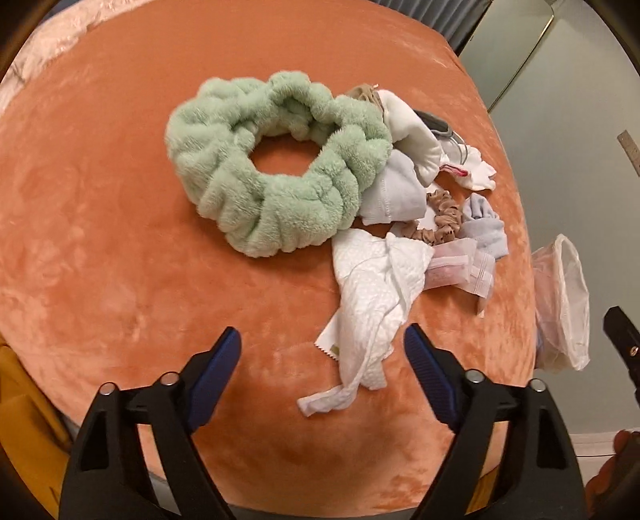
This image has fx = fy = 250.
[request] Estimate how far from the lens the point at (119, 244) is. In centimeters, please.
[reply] That's 14.4 cm.
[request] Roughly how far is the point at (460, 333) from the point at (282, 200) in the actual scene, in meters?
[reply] Roughly 0.190 m.
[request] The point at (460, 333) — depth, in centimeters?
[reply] The depth is 19.3 cm.
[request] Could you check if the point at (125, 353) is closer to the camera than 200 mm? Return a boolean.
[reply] true
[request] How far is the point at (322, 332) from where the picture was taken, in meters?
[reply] It's roughly 0.164 m from the lens.
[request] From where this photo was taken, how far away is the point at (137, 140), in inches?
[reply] I'd estimate 6.9 in.
